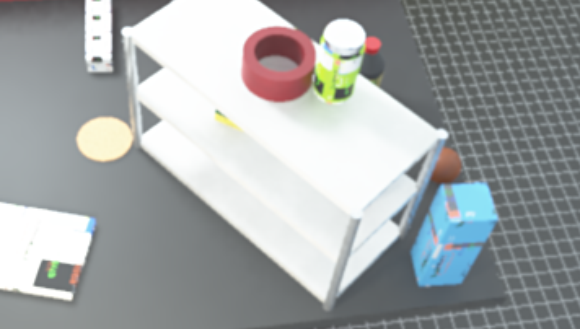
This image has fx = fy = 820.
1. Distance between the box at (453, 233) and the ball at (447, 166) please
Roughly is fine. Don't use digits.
Twenty-four centimetres.
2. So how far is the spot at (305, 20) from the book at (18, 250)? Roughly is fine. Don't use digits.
Seventy-seven centimetres.
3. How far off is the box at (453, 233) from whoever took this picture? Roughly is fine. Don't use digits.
One hundred twenty-six centimetres.
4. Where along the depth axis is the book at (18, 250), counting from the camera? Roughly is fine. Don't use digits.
One hundred thirty-five centimetres.
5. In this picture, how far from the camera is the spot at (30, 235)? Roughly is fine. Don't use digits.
One hundred thirty-seven centimetres.
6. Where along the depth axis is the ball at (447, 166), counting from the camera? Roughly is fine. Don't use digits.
One hundred forty-eight centimetres.
